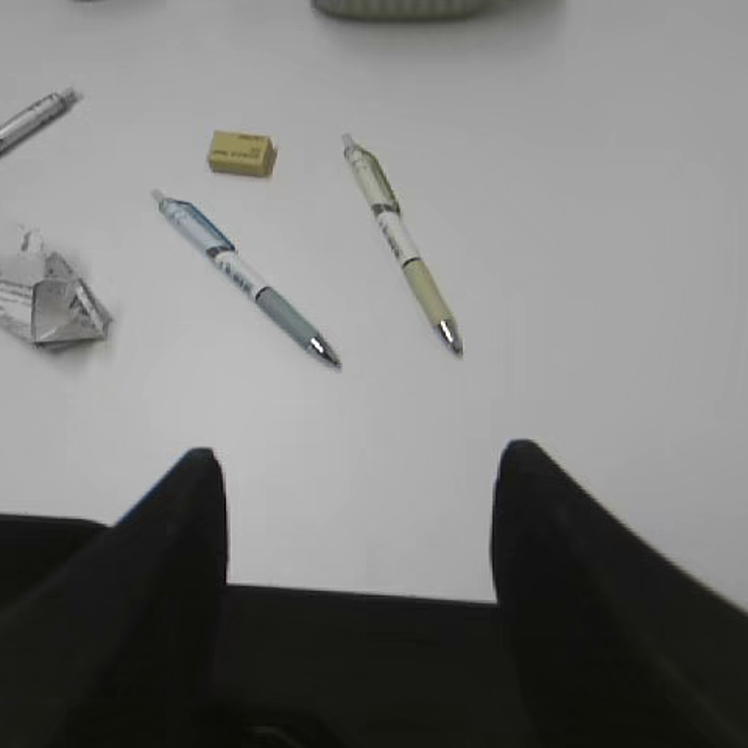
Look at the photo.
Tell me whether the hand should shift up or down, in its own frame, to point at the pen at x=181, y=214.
down

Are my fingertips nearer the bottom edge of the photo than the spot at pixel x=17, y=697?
no

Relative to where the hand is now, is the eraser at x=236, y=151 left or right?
left

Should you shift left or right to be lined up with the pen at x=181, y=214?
left

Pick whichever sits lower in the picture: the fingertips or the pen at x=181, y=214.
the fingertips

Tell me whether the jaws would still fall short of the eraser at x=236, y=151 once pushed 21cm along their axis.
yes

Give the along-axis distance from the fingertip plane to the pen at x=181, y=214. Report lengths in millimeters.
302

